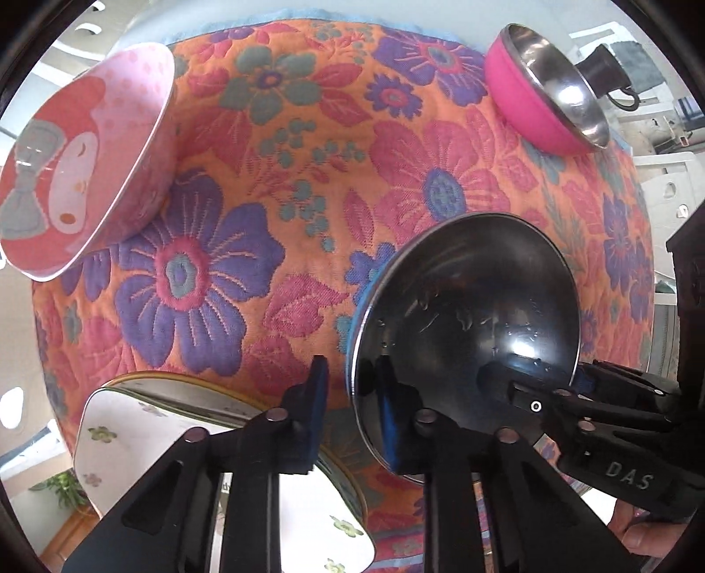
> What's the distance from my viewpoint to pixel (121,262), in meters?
0.120
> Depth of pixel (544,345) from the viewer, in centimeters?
12.6
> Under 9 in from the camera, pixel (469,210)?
yes
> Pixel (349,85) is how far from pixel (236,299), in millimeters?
152
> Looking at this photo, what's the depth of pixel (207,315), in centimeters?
13.2
